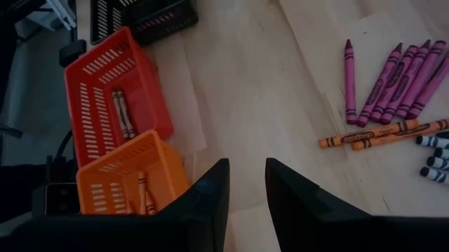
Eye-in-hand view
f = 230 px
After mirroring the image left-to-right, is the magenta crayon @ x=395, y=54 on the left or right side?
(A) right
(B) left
B
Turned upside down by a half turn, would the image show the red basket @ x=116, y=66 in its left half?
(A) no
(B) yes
A
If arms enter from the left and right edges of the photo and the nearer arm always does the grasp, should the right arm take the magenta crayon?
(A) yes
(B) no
A
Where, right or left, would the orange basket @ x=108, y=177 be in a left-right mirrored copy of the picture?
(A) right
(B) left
A
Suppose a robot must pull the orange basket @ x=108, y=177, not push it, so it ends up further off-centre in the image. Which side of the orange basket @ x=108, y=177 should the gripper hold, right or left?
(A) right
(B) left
B
